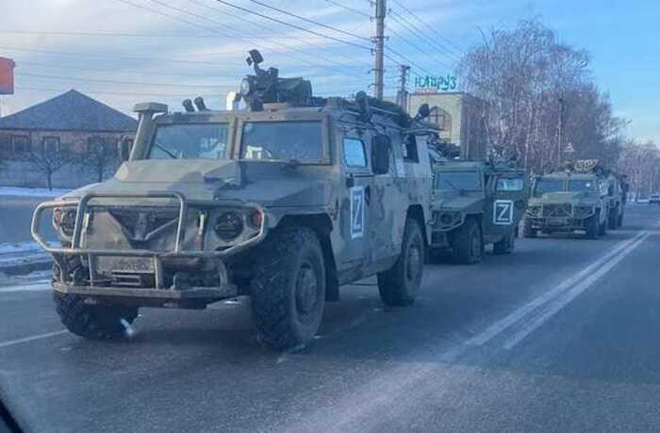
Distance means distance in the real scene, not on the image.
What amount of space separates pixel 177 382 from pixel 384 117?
5171 mm

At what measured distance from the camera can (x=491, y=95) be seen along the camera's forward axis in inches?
1928

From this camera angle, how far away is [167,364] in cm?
763

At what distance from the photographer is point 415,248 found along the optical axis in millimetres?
11773

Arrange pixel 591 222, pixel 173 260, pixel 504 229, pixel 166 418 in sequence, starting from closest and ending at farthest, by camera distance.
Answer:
pixel 166 418
pixel 173 260
pixel 504 229
pixel 591 222

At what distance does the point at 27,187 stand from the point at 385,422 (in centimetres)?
4981

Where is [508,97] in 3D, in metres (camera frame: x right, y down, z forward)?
(9.43, -6.30, 48.94)

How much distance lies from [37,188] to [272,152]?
45.6m

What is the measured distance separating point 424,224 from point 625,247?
13504 millimetres

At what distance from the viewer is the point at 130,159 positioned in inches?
376

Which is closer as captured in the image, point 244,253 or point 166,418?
point 166,418

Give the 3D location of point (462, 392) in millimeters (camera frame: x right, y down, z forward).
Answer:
(992, 1317, 6941)

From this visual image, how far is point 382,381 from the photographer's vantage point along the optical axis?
23.7 ft

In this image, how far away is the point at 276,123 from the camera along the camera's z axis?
30.8 ft

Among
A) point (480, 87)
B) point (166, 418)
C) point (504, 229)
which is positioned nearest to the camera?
point (166, 418)

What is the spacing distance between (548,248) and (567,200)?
14.5 ft

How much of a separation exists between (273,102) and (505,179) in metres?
11.0

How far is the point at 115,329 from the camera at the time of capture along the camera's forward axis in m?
8.81

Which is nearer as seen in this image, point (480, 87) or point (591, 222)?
point (591, 222)

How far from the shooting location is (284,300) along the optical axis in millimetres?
7812

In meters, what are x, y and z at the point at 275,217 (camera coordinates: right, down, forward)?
(-0.45, 0.01, 7.62)

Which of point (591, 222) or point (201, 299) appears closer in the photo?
point (201, 299)

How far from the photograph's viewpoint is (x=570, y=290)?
1352cm
